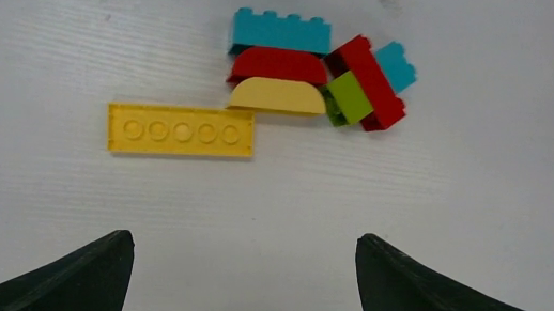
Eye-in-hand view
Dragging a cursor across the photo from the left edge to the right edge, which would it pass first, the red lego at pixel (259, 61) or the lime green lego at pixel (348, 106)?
the red lego
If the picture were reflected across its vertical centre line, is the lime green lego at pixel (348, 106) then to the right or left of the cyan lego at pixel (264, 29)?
left
